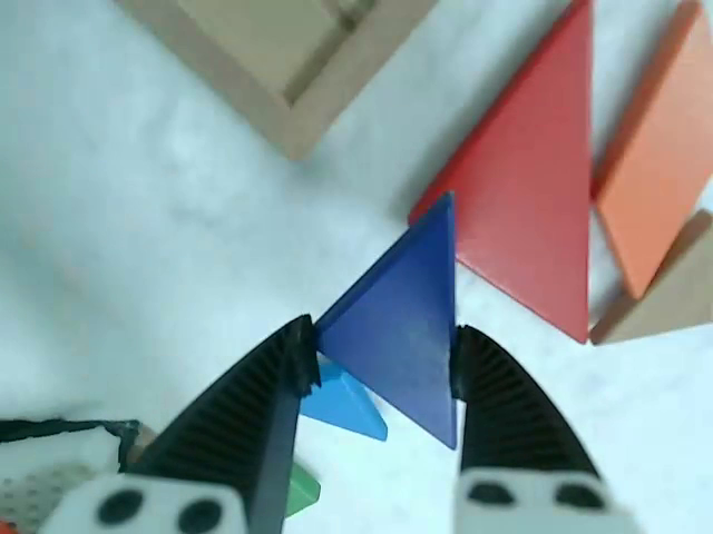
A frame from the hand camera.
Give me the direct distance from the spot at pixel (x=426, y=82) to the spot at pixel (x=632, y=76).
(A) 2.7 cm
(B) 1.5 cm
(C) 5.0 cm
(D) 9.4 cm
(C) 5.0 cm
Given 6 cm, is the spot at pixel (x=632, y=76) nearer the camera than that?
(A) Yes
(B) No
(B) No
Am I right that the spot at pixel (x=616, y=455) is closer to the camera than the spot at pixel (x=255, y=257), or not?
(A) No
(B) Yes
(A) No
Tell me how far into the scene the spot at pixel (x=595, y=267) sits, measured from the camera.
(A) 14.8 cm
(B) 6.7 cm
(A) 14.8 cm
Estimate how far from the lens the spot at pixel (x=642, y=316) is.
(A) 8.0 cm
(B) 26.0 cm
(C) 14.4 cm
(D) 46.9 cm
(C) 14.4 cm
How far from the spot at pixel (x=642, y=316) is the spot at pixel (x=563, y=187)?
(A) 4.7 cm
(B) 6.9 cm
(A) 4.7 cm
How far back from the lens is the spot at pixel (x=563, y=187)?
(A) 53.0 cm
(B) 13.0 cm
(C) 26.3 cm
(D) 6.5 cm
(B) 13.0 cm
